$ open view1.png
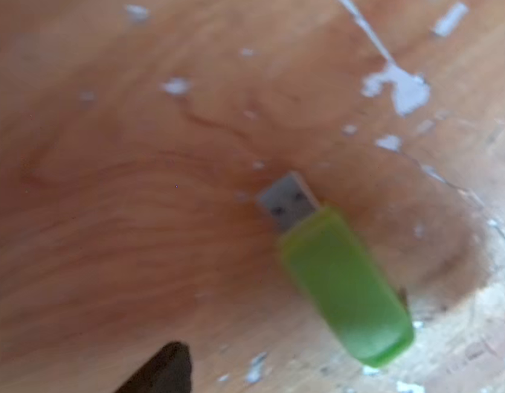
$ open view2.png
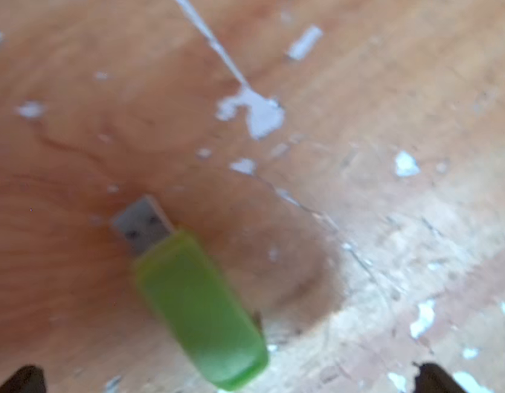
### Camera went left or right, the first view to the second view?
Right

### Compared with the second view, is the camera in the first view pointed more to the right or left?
Left

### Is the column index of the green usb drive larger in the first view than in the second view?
Yes

